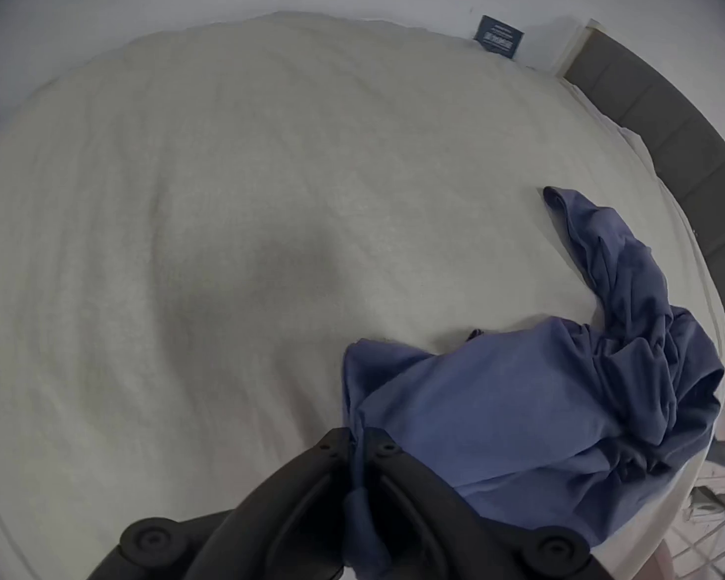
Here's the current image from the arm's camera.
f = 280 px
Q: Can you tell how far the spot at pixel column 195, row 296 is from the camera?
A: 142 mm
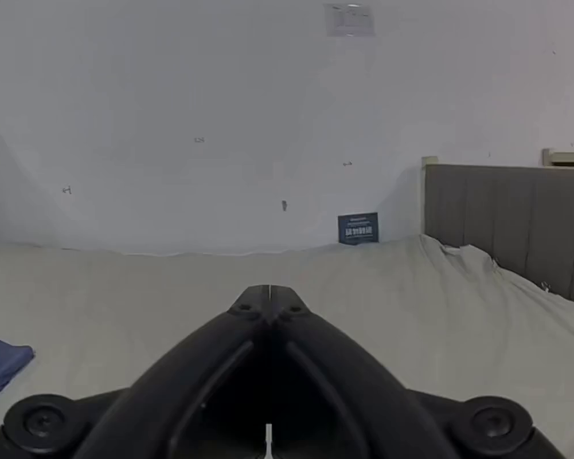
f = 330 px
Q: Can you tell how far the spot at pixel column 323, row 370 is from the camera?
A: 74 mm
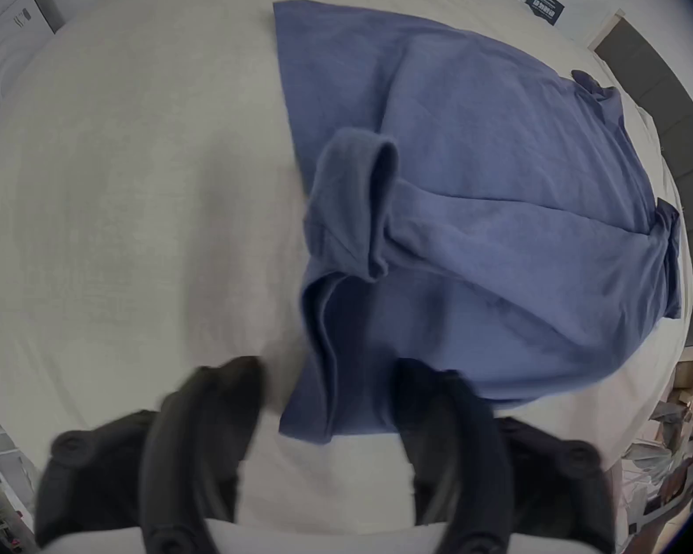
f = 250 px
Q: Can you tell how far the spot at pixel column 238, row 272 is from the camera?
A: 110 mm
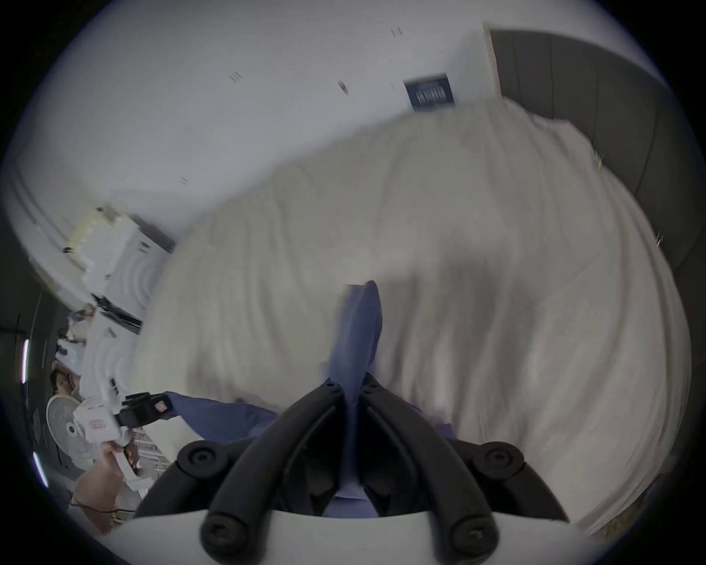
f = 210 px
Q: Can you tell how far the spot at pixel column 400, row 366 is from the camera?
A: 233 mm
